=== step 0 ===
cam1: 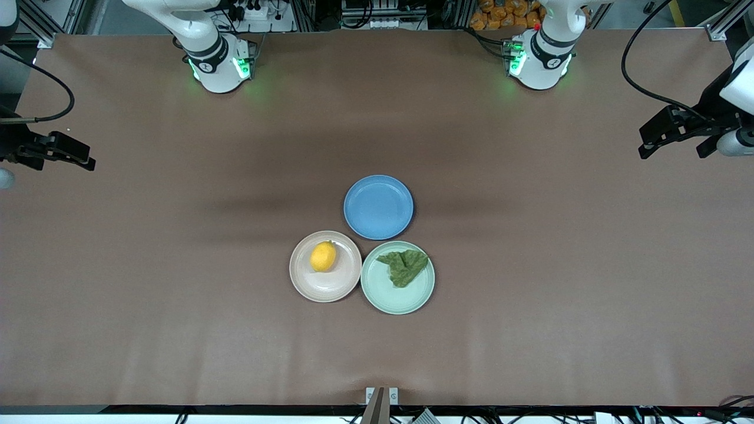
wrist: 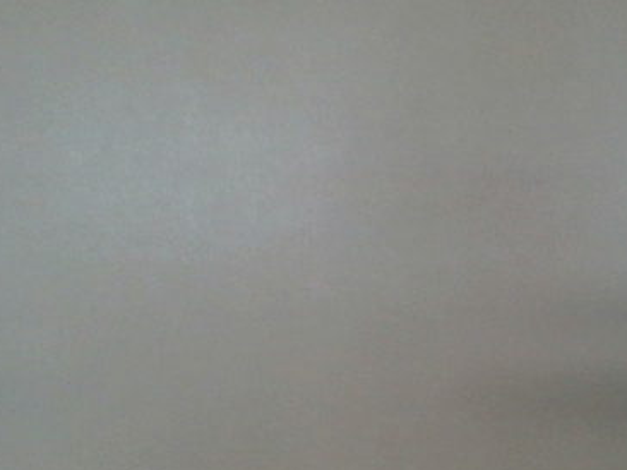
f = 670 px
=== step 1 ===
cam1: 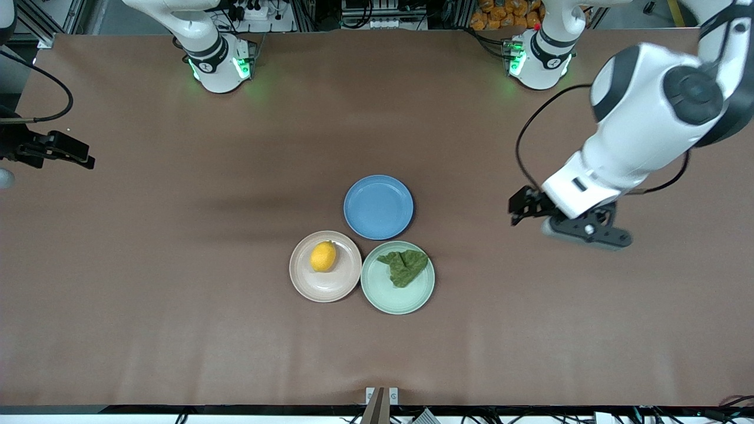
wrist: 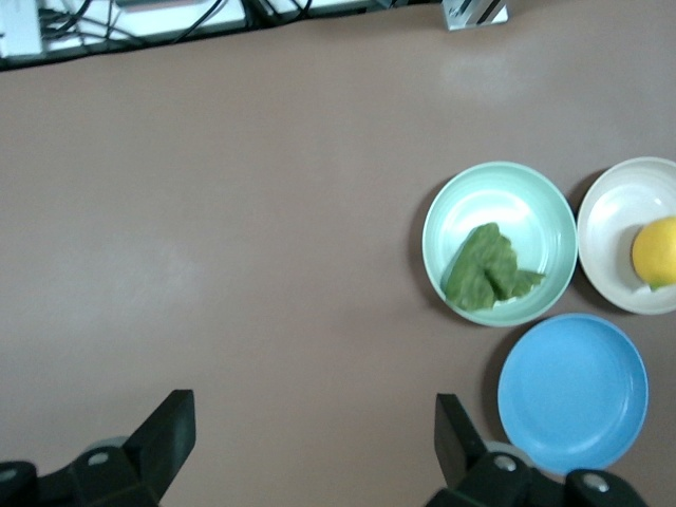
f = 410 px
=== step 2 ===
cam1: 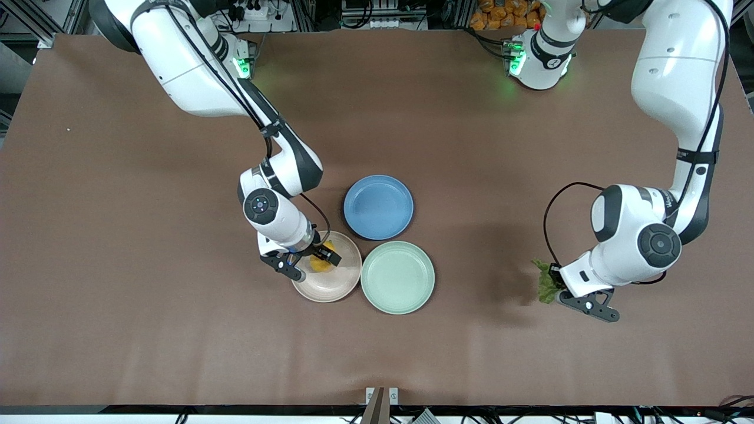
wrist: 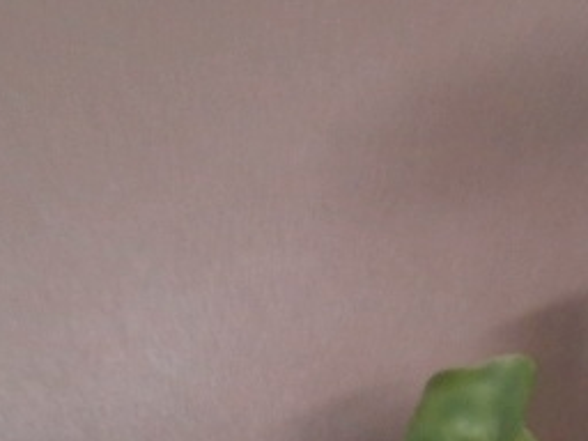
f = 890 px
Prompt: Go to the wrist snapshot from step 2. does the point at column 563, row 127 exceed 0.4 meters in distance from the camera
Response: No.

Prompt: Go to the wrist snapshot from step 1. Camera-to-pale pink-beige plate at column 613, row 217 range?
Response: About 0.533 meters.

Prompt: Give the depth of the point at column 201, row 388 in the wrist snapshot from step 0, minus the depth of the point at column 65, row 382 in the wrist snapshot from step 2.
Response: 0.410 meters.

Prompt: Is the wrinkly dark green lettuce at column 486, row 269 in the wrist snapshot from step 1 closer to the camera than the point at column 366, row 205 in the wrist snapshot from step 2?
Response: No.

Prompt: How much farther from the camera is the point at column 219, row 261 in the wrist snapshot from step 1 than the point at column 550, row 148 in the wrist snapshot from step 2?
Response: 0.256 meters.

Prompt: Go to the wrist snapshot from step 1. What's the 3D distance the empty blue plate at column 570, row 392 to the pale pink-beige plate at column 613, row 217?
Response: About 0.235 meters.

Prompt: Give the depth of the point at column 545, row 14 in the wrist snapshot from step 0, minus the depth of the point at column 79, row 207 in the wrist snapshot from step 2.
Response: 0.357 meters.

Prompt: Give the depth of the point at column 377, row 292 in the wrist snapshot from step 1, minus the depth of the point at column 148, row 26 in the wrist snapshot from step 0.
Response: -0.160 meters.

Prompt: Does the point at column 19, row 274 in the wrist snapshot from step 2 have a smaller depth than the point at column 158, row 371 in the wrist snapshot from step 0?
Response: Yes.

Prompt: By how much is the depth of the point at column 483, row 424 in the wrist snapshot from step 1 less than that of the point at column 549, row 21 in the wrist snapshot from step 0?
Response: 0.093 meters.

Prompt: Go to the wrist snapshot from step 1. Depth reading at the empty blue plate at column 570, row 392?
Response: About 0.519 meters.

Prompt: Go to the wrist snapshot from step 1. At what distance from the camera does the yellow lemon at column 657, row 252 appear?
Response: About 0.488 meters.

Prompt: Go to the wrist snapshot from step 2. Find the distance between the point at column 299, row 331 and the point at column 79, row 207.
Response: About 0.067 meters.

